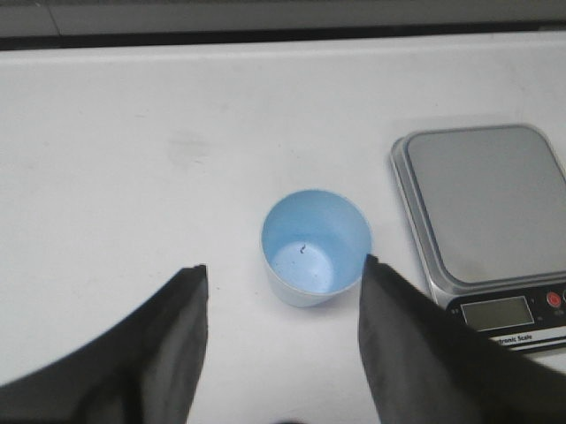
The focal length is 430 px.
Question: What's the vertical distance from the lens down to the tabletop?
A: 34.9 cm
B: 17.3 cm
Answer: A

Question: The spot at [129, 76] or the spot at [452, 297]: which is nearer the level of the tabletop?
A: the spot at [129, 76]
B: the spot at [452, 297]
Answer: A

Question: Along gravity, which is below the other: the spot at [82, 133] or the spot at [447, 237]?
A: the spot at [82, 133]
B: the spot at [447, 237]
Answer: A

